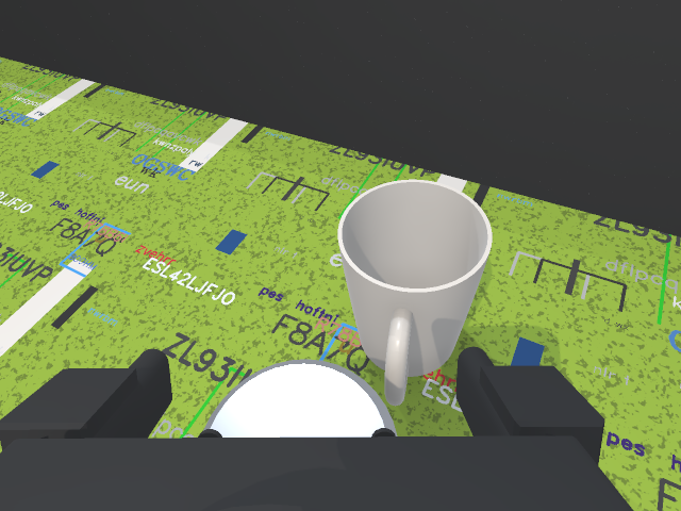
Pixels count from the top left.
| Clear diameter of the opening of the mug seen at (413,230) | 0.073 m |
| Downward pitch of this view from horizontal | 50 degrees |
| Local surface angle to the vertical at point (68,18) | 0 degrees |
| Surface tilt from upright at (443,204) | 2 degrees |
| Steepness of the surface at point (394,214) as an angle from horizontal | 87 degrees |
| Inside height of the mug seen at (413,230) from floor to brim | 0.100 m |
